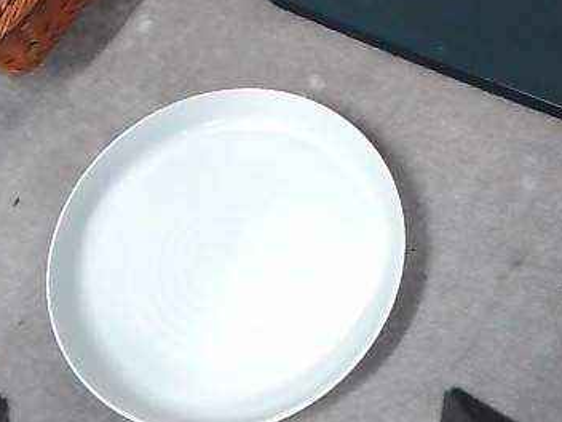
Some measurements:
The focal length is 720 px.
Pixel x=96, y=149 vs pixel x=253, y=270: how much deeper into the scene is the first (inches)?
2.4
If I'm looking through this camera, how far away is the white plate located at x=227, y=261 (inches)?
14.5
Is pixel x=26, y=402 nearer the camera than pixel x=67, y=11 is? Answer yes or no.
yes
